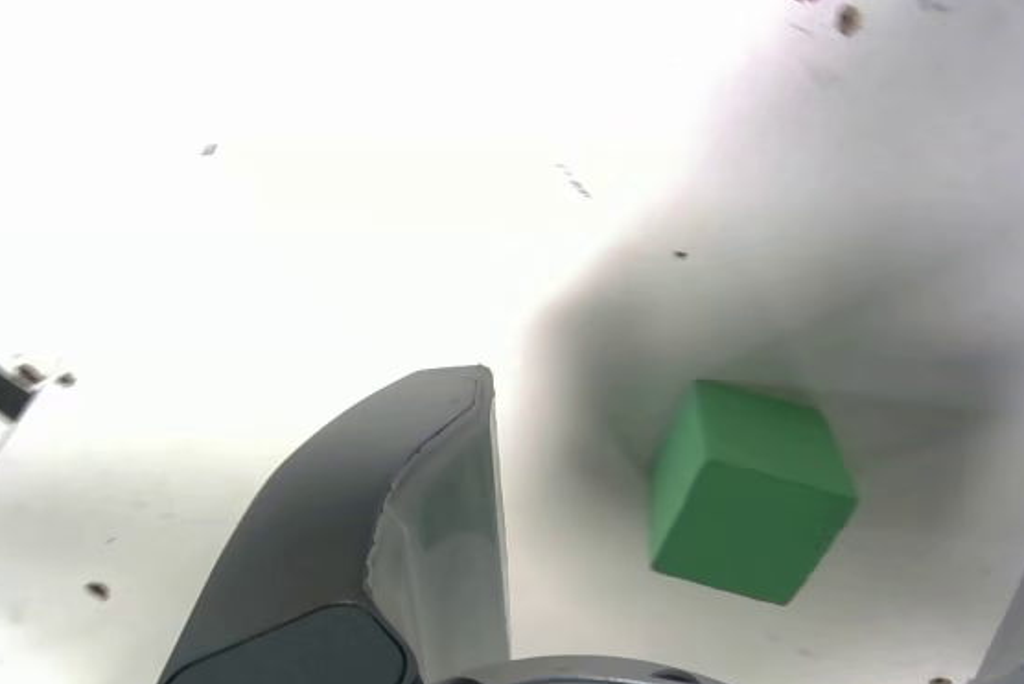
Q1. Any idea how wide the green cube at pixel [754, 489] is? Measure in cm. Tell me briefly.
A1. For the green cube at pixel [754, 489], the width is 5.4 cm.

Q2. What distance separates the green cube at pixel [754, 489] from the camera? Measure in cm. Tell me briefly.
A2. From the lens, the green cube at pixel [754, 489] is about 17.8 cm away.

